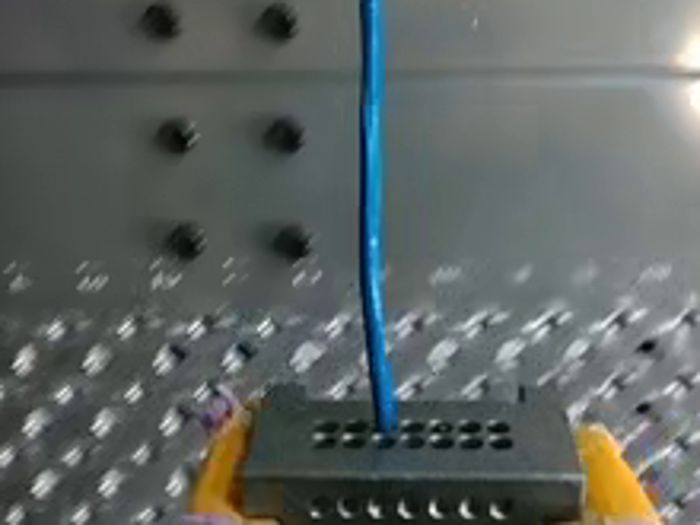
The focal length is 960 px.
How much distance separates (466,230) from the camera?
0.880ft

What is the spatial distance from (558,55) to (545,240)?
50mm

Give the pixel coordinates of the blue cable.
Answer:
[370, 141]

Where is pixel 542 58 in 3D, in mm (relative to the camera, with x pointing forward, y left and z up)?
(256, -51, 54)

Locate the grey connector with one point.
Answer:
[408,462]

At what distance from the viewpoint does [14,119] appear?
266mm

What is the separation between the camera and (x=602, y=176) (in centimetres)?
26.3

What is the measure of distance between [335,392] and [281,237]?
0.049 m

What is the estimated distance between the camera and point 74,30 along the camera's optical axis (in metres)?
0.260

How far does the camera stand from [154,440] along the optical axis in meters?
0.287

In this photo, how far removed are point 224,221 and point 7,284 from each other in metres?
0.064

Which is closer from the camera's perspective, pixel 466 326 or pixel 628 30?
pixel 628 30

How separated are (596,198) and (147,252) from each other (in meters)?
0.127

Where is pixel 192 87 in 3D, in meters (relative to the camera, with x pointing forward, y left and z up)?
(0.261, 0.042, 0.047)

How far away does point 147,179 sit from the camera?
268 mm

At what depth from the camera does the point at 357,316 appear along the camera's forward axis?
10.86 inches

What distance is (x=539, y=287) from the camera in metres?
0.271
